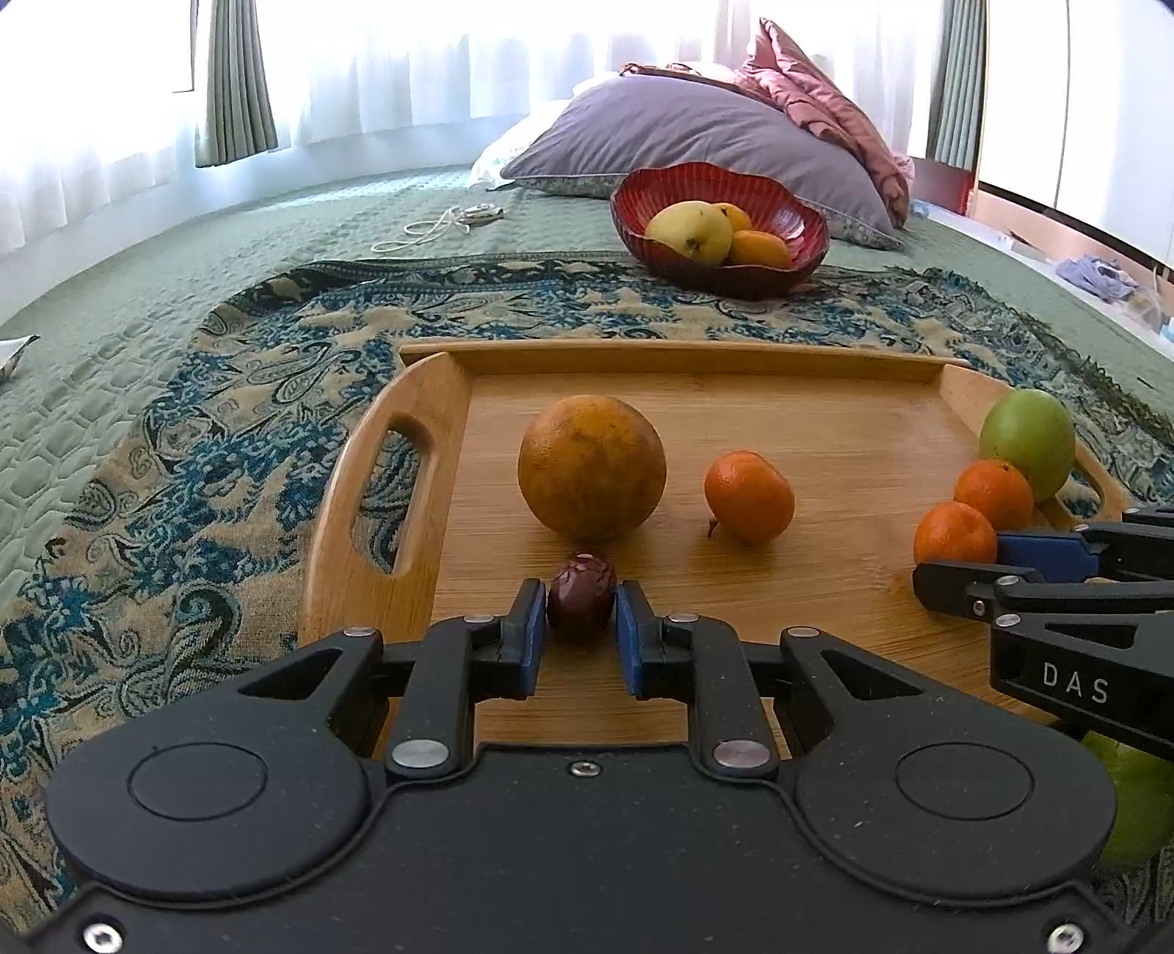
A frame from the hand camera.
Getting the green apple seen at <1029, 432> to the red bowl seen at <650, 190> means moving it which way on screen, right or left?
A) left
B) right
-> A
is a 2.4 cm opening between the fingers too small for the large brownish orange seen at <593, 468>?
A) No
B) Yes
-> B
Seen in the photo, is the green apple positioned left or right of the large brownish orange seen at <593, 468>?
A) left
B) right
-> B
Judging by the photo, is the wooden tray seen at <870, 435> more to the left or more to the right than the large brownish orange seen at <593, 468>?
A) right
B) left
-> A
